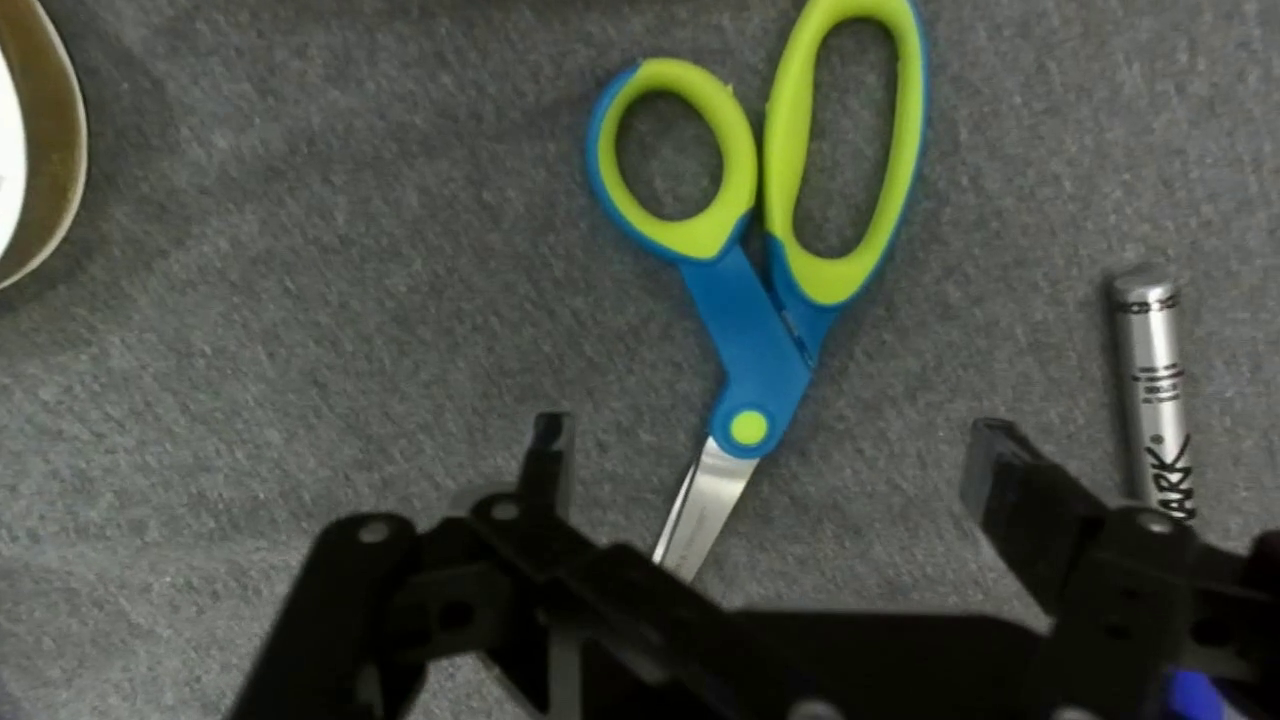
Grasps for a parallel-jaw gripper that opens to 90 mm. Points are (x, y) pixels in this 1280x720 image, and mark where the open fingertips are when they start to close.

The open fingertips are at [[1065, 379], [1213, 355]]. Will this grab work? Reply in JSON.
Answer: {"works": true}

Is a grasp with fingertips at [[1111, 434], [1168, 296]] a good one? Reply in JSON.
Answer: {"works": false, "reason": "too_narrow"}

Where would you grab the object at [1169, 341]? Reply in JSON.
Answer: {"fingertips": [[1078, 402], [1204, 375]]}

